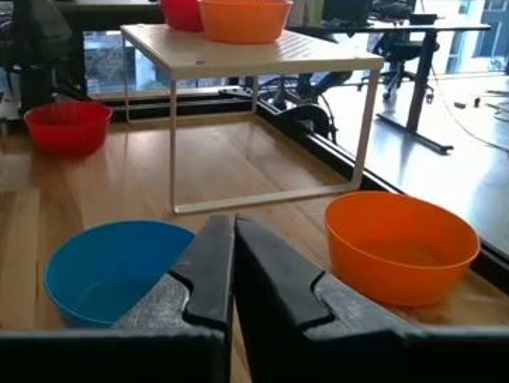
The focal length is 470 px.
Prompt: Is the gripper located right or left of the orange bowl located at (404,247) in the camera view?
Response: Left

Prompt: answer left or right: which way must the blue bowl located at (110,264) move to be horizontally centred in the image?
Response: Right

